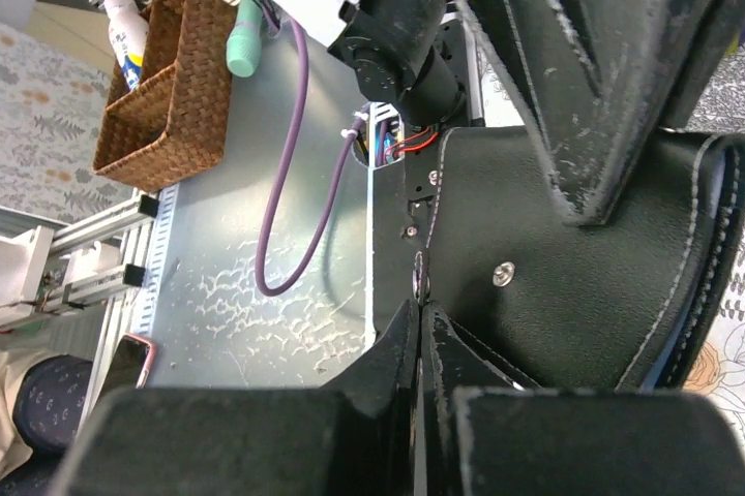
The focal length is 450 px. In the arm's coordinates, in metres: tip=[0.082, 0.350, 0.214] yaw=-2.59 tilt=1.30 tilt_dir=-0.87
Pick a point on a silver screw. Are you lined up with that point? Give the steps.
Silver screw: at (502, 276)
Going straight down, the gripper lands at: (564, 373)
Gap right in the picture ≈ 0.027 m (as if seen from straight overhead; perspective puts the point's pixel left of the landing spot)
Gap up in the picture ≈ 0.008 m
Picture right, in the arm's axes = (cos(yaw), sin(yaw)) = (cos(-2.59), sin(-2.59)) = (-0.852, -0.524)
Picture up, in the arm's axes = (-sin(yaw), cos(yaw)) = (0.524, -0.852)
Move = gap right × picture right + gap up × picture up = 0.027 × (-0.852, -0.524) + 0.008 × (0.524, -0.852) = (-0.019, -0.021) m
Goal = tip + move = (0.082, 0.350) + (-0.019, -0.021) = (0.063, 0.329) m
Length of the move = √((-0.019)² + (-0.021)²) = 0.028 m
Lined up (within 0.02 m)? 0.028 ≥ 0.02, so no
